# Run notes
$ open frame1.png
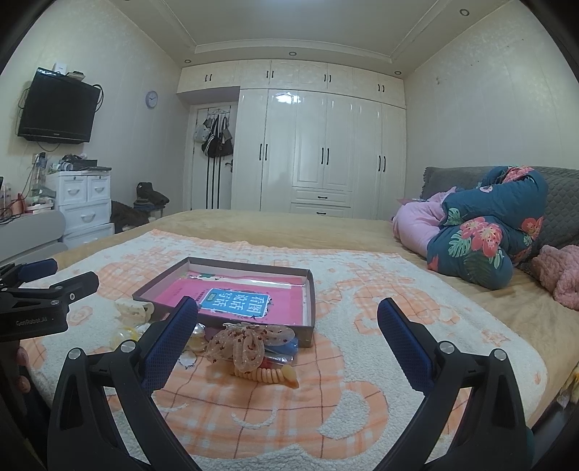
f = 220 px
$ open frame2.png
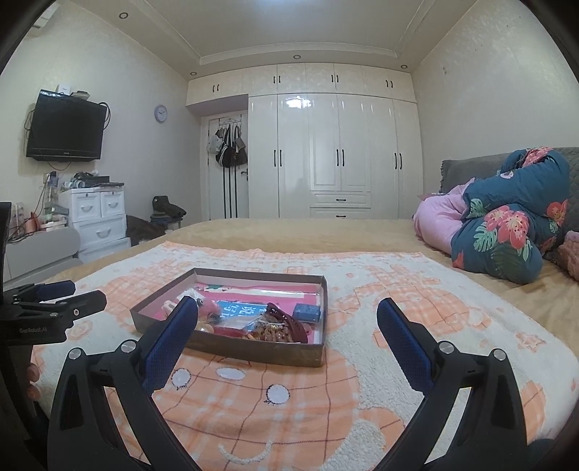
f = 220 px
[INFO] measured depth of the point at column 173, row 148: 2.55 metres
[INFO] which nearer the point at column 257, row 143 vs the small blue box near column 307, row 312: The small blue box near column 307, row 312
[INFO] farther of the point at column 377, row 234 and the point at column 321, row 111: The point at column 321, row 111
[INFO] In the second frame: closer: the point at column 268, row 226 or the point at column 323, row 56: The point at column 268, row 226
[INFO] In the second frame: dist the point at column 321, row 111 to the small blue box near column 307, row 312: 2.84 metres
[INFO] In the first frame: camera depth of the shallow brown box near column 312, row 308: 0.34 metres
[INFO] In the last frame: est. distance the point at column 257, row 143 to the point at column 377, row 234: 2.17 metres
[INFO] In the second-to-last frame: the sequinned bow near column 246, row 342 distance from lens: 0.21 metres
